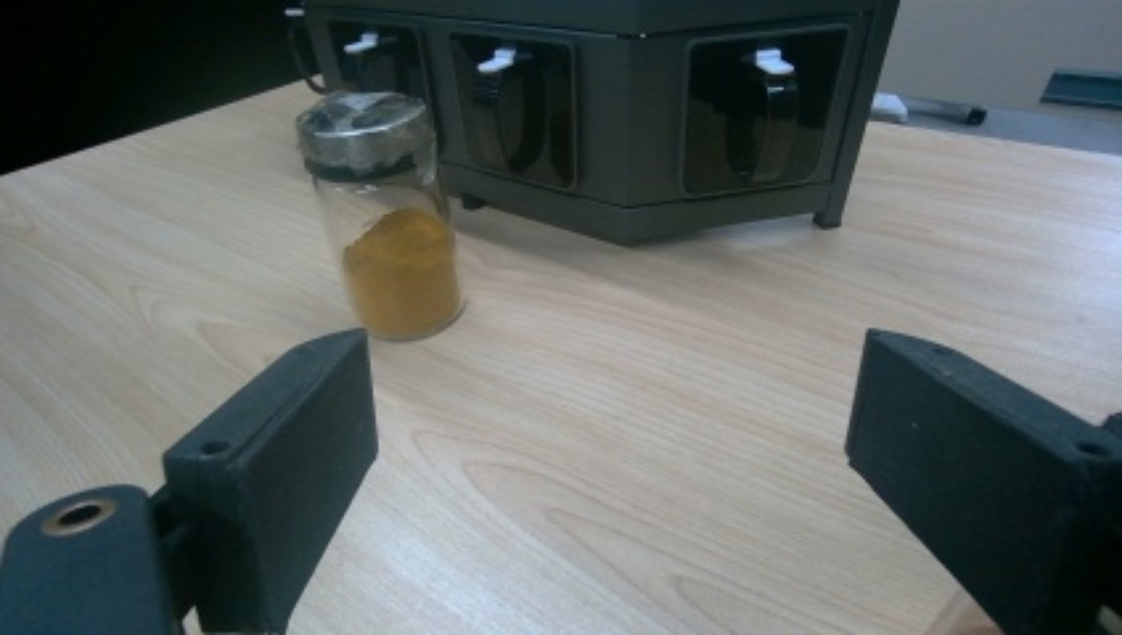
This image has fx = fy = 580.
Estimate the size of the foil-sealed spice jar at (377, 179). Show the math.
Physical size ~ 11.6 cm
Edge pixels: (356, 94), (417, 337)
Apparent size = sqrt((417 - 356)**2 + (337 - 94)**2) = 251 px
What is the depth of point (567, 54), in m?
0.29
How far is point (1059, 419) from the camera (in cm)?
6.7
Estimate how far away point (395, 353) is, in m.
0.28
